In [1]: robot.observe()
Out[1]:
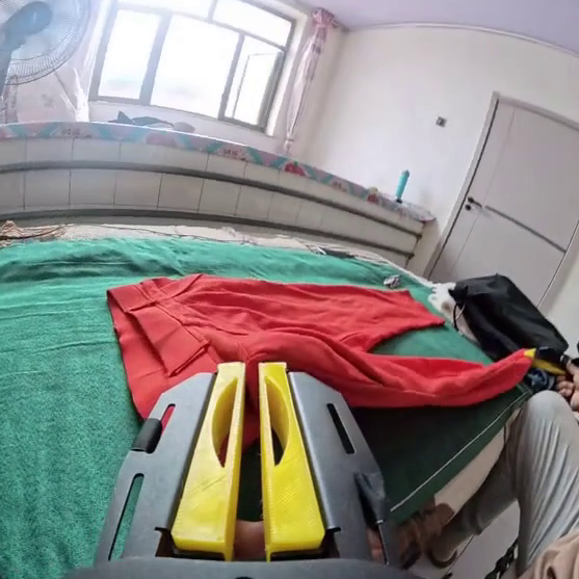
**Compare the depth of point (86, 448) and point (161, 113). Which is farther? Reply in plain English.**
Looking at point (86, 448) and point (161, 113), the one further back is point (161, 113).

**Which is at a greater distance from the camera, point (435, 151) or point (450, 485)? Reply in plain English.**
Of the two, point (435, 151) and point (450, 485), the farther is point (435, 151).

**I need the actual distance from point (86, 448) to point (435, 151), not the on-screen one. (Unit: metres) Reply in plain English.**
The 3D distance between point (86, 448) and point (435, 151) comes to 3.42m.

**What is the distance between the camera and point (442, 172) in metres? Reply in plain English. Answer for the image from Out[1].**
Point (442, 172) lies at roughly 2.68m from the camera.

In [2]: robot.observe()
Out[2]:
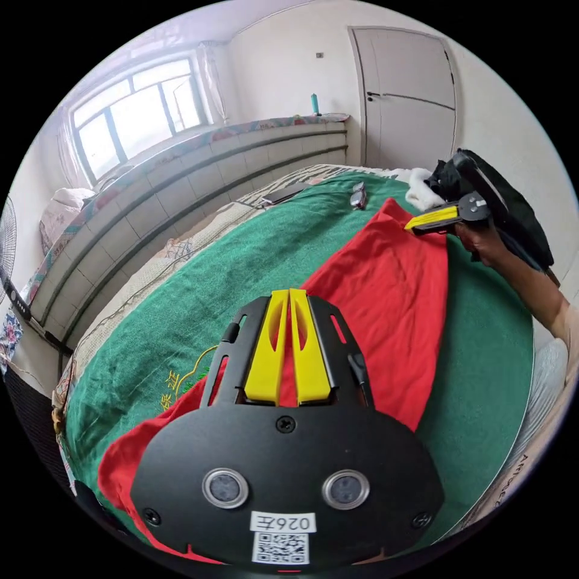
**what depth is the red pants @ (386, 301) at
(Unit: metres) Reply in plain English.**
Looking through the camera, the red pants @ (386, 301) is about 0.22m away.

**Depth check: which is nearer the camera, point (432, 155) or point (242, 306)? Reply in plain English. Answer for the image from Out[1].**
Checking point (432, 155) against point (242, 306), the one with less depth is point (242, 306).

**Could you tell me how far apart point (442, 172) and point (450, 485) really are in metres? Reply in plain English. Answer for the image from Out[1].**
The vector from point (442, 172) to point (450, 485) has a length of 3.07m.

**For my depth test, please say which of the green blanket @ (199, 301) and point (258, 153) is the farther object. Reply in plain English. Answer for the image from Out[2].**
Of the green blanket @ (199, 301) and point (258, 153), the one with the larger depth is point (258, 153).

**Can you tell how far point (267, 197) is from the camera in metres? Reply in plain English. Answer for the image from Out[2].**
Point (267, 197) sits 0.51m from the camera.

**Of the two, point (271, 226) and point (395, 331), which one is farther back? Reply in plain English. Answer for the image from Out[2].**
For point (271, 226) versus point (395, 331), the deeper object is point (271, 226).

